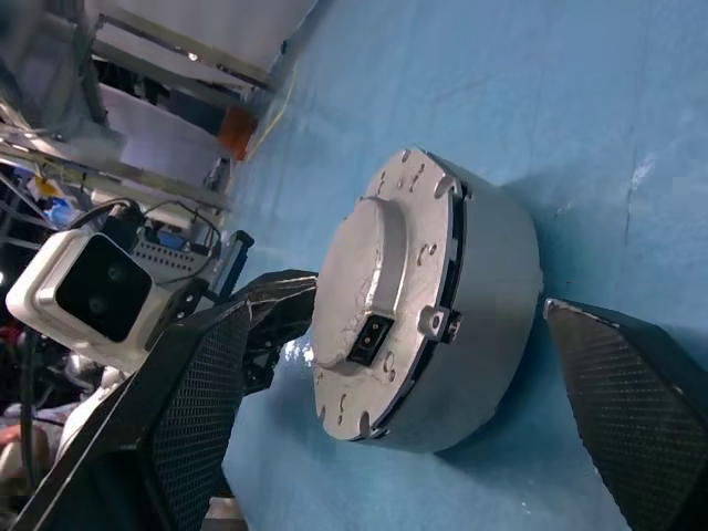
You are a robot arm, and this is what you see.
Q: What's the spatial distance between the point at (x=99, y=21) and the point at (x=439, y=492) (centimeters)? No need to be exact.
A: about 107 centimetres
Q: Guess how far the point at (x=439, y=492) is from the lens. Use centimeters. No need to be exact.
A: about 14 centimetres
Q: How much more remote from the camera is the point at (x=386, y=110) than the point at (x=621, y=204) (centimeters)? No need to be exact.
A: about 17 centimetres
